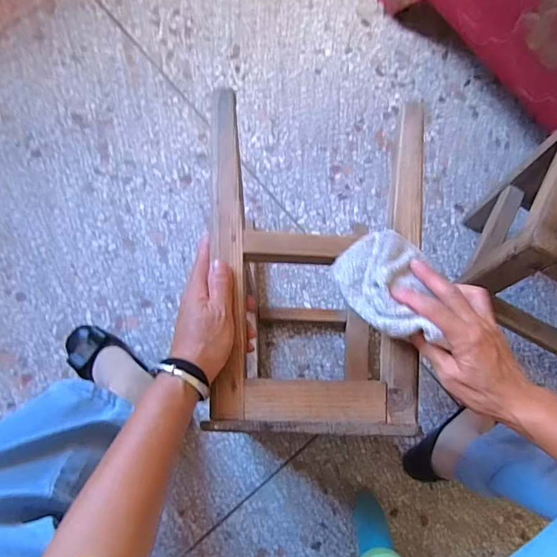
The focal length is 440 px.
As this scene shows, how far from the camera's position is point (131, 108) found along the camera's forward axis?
34.38 inches

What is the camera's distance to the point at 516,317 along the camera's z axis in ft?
1.963

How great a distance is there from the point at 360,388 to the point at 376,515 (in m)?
0.338

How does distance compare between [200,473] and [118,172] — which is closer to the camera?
[200,473]

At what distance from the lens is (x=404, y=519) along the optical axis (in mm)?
643

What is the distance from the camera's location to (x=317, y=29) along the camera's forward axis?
92.4 cm

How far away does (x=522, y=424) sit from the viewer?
325mm

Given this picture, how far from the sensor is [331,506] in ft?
2.142

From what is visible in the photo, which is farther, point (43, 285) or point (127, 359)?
point (43, 285)

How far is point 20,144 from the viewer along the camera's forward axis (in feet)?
2.810

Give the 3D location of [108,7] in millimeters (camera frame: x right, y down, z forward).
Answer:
(-288, -457, 937)

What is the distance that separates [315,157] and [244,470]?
55.5cm

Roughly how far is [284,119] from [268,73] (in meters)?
0.094

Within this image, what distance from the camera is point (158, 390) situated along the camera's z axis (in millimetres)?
362

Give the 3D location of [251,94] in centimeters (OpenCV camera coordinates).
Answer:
(-3.8, -31.2, 88.2)

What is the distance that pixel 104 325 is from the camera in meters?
0.752

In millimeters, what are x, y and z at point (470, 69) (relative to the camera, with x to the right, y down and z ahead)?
(373, -383, 898)

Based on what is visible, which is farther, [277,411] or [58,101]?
[58,101]

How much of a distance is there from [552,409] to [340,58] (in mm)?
773

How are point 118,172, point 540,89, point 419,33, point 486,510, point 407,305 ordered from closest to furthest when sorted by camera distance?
point 407,305, point 486,510, point 540,89, point 118,172, point 419,33

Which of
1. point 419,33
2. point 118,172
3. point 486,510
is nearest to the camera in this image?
point 486,510

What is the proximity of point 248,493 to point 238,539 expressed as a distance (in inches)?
2.79

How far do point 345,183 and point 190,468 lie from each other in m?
0.551
